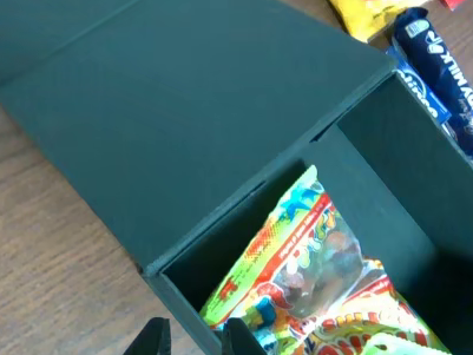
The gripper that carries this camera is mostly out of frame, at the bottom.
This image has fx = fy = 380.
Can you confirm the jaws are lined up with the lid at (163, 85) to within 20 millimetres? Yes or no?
No.

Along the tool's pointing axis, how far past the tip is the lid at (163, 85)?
183 millimetres.

